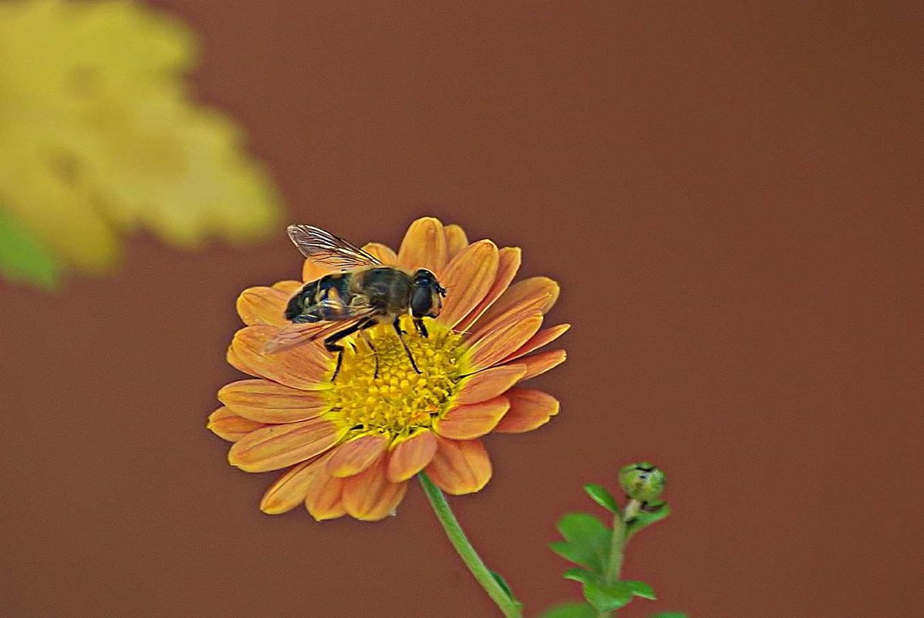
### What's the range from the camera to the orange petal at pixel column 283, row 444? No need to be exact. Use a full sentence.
From where the picture was taken, the orange petal at pixel column 283, row 444 is about 6 in away.

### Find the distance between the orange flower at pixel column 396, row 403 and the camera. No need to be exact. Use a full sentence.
The orange flower at pixel column 396, row 403 sits 6 in from the camera.

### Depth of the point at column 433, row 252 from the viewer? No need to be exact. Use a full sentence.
Along the camera's viewing axis, the point at column 433, row 252 is 6 in out.

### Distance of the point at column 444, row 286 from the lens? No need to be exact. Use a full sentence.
The distance between the camera and the point at column 444, row 286 comes out to 6 in.

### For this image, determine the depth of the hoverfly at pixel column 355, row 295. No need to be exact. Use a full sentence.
The hoverfly at pixel column 355, row 295 sits 6 in from the camera.

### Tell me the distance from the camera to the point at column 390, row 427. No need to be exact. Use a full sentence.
The estimated depth of the point at column 390, row 427 from the camera is 6 in.

